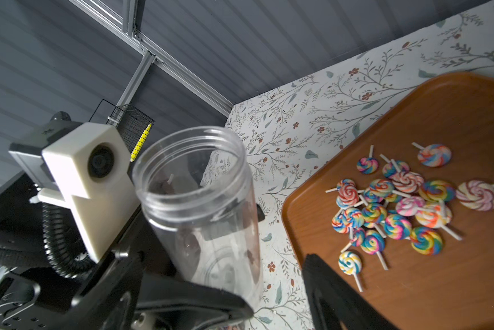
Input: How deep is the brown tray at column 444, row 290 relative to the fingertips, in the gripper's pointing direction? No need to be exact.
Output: Still 49 millimeters.
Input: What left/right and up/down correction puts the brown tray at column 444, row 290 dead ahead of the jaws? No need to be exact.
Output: Slide 209 millimeters right and 100 millimeters down.
